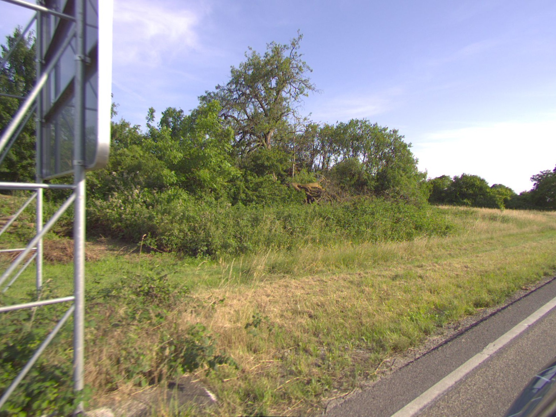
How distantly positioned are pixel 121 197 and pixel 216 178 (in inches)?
165

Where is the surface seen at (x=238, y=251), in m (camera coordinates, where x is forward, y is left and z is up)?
(10.02, 1.15, -1.21)

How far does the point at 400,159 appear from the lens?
1273 inches

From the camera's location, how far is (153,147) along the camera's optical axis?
51.4 ft

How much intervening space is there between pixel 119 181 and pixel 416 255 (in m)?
12.7

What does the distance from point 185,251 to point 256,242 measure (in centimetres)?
214

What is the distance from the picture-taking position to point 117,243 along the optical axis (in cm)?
1197

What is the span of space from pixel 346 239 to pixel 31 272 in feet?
31.5

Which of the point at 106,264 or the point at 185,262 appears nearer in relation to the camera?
the point at 106,264

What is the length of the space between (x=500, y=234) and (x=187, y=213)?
52.8 ft

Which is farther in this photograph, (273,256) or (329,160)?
(329,160)

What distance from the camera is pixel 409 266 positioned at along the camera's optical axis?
9.41 m

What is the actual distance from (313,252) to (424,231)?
8.27 meters

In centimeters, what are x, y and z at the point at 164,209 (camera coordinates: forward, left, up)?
(1168, 386, -2)

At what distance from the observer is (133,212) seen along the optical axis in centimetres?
1332

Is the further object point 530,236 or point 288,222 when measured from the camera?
point 530,236

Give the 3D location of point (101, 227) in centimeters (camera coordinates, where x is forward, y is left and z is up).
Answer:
(1385, 719, -75)

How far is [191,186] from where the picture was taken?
1549 cm

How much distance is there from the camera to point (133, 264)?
8.61m

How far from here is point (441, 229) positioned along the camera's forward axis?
16978 millimetres

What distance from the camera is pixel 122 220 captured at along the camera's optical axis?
12855 millimetres

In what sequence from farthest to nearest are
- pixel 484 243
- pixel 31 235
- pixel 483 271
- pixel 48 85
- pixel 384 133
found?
pixel 384 133
pixel 484 243
pixel 31 235
pixel 483 271
pixel 48 85

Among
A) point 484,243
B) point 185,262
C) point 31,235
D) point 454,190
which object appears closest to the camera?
point 185,262
